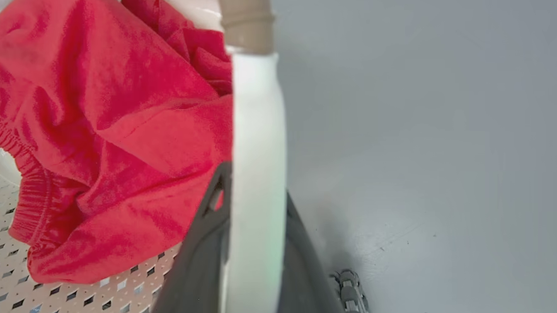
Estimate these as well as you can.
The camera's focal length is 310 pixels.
what depth is the surface at (405, 278) at
Measure in millimetres. A rough figure will do. 524
How far away does the surface at (436, 118) sit from the point where this was shot (millimetres)? A rough figure will do. 467
How far apart are the surface at (436, 118) and the surface at (405, 278) in real space, point to point (millimetres)? A rough figure will do. 257
Tell me if the surface at (481, 217) is nearer to the camera than 1000 mm. yes
